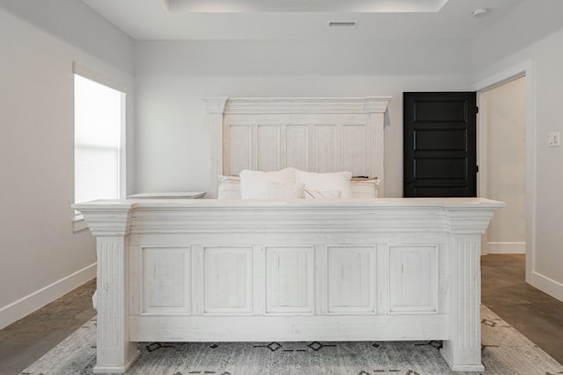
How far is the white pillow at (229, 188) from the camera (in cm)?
355.7
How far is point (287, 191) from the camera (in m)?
3.08
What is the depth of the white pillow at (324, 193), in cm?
325.5
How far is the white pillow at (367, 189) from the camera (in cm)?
361.1
